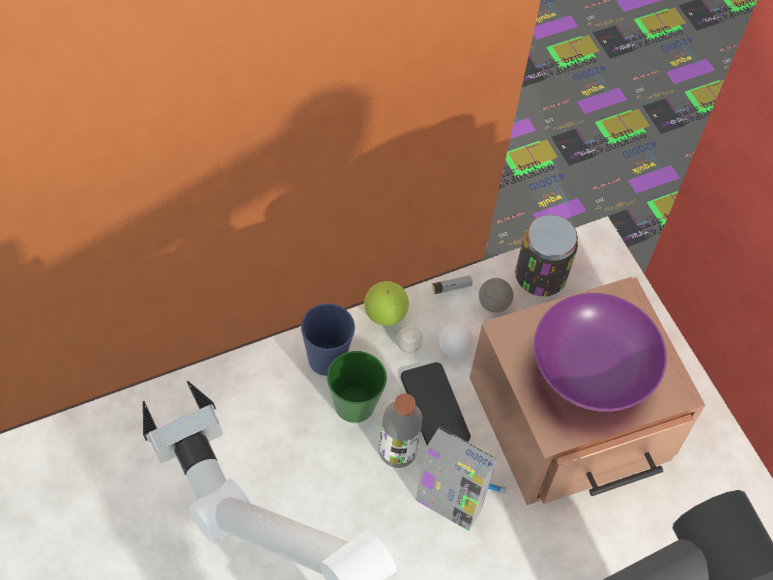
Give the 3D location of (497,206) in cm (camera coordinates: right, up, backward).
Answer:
(25.2, 19.0, -315.4)

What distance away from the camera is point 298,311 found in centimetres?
291.8

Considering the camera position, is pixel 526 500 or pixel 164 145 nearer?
pixel 526 500

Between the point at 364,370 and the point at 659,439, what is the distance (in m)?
0.459

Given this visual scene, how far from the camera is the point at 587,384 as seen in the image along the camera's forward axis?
2.015 metres

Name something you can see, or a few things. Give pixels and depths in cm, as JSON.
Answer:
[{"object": "jar", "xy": [546, 255], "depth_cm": 219.2}, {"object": "bowl", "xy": [600, 352], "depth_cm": 204.4}]

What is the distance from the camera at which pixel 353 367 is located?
2.145 meters

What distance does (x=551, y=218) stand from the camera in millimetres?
2226

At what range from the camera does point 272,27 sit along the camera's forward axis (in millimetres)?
2137

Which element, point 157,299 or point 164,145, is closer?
point 164,145

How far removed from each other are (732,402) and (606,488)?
0.595 metres

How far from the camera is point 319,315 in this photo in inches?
84.88

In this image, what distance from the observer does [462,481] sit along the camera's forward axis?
6.407 feet

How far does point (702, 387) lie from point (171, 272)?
995 mm

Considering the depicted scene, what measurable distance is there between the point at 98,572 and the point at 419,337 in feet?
1.995

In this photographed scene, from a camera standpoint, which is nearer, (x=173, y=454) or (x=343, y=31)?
(x=173, y=454)

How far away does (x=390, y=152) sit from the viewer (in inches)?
101.05

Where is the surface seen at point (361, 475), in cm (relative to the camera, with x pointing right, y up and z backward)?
(-3.8, -28.2, -211.2)
